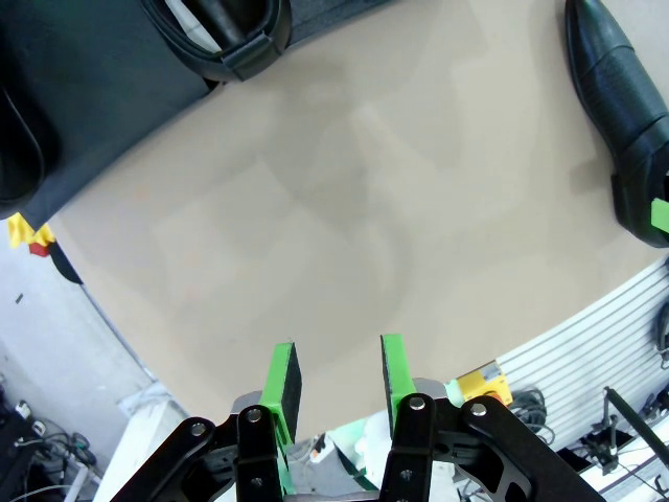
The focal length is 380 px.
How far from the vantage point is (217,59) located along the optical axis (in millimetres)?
147

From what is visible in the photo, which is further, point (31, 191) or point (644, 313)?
point (644, 313)

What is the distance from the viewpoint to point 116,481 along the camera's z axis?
1.17m

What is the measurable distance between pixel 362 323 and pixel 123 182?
278 millimetres

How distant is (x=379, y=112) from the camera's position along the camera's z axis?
1.011 feet

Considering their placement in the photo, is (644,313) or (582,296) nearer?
(582,296)

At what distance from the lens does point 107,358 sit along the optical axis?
1.50m

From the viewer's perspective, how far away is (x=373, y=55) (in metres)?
0.29

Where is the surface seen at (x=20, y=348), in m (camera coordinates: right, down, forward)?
(-1.720, 0.499, 1.500)

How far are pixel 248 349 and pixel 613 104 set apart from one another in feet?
1.46

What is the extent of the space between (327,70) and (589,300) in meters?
0.40

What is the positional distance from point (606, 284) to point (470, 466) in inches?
16.43

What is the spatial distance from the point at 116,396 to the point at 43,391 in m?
0.58

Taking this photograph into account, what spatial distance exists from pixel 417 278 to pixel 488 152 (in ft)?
0.46

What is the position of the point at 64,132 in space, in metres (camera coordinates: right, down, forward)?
(-0.213, -0.097, 0.231)

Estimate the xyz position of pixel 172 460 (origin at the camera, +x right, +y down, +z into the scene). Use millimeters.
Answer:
(-43, 54, 84)

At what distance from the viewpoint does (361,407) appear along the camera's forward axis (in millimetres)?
434

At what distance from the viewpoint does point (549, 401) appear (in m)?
0.64

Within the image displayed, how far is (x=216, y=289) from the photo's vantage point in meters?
0.37

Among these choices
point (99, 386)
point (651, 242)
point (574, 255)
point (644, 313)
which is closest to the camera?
point (651, 242)

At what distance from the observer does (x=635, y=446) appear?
690 mm

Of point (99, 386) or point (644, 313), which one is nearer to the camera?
point (644, 313)

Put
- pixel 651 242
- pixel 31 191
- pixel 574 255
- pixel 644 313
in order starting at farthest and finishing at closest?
1. pixel 644 313
2. pixel 574 255
3. pixel 651 242
4. pixel 31 191
